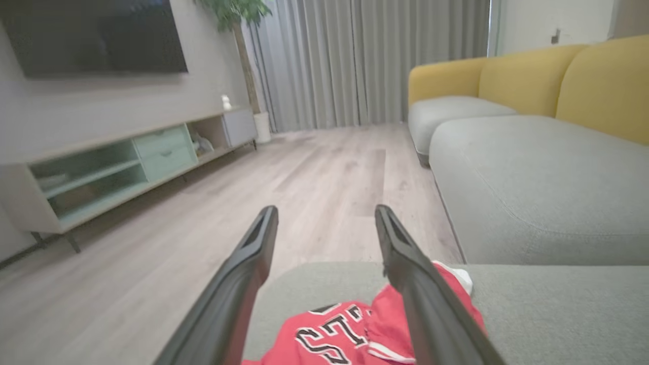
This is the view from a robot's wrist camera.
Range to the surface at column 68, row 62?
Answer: That's 135 centimetres.
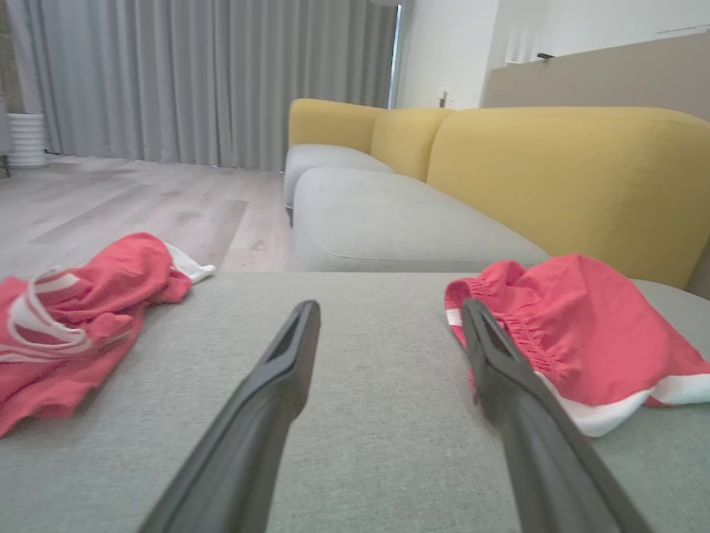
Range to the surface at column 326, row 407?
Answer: That's 25 centimetres.
